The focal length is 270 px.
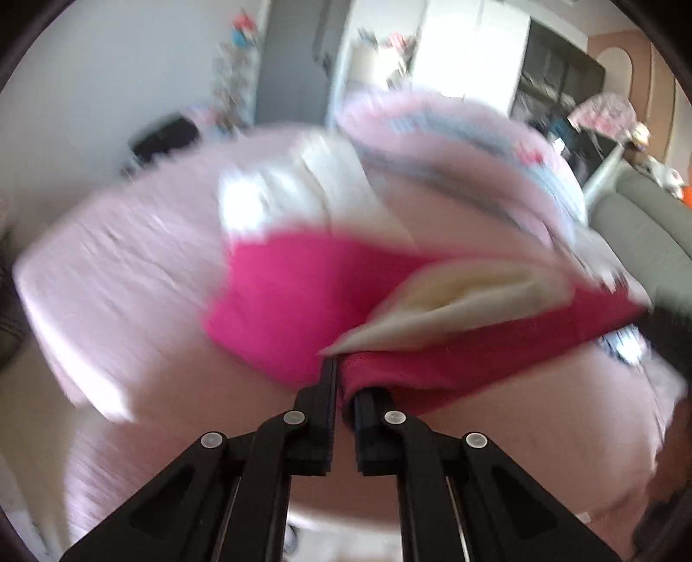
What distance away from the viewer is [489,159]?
25.51 inches

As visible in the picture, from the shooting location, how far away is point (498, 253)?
55.8cm

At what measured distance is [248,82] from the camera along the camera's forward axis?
1.843 m

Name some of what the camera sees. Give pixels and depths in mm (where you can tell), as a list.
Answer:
- bed [129,268]: 291 mm
- pink knit garment [276,294]

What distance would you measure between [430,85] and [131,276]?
2.030 meters

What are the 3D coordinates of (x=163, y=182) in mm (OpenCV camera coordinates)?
(-427, -273, 493)

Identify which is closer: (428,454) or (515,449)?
(428,454)

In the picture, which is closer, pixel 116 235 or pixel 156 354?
pixel 156 354

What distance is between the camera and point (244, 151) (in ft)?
2.433

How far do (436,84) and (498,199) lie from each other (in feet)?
4.478

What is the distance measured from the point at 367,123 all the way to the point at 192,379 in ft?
2.636

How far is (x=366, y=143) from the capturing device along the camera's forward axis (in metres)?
0.730

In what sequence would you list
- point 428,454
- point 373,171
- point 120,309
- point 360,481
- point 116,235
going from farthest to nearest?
point 373,171 > point 116,235 > point 120,309 > point 360,481 > point 428,454

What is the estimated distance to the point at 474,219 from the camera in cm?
69.3

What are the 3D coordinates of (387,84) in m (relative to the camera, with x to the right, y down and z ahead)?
(0.332, -1.540, 1.480)

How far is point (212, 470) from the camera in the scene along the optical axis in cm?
5.3

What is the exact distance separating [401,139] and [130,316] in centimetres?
80.9

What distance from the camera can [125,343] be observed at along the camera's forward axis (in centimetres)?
22.2
